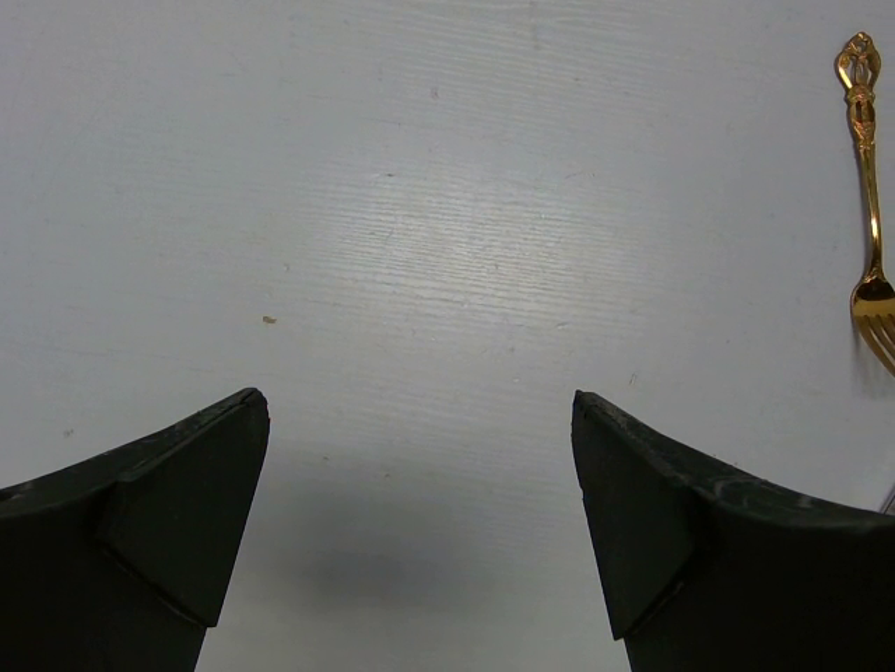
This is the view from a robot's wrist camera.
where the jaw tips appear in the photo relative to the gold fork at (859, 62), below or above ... below
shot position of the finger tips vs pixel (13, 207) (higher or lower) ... lower
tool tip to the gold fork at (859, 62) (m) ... 0.341
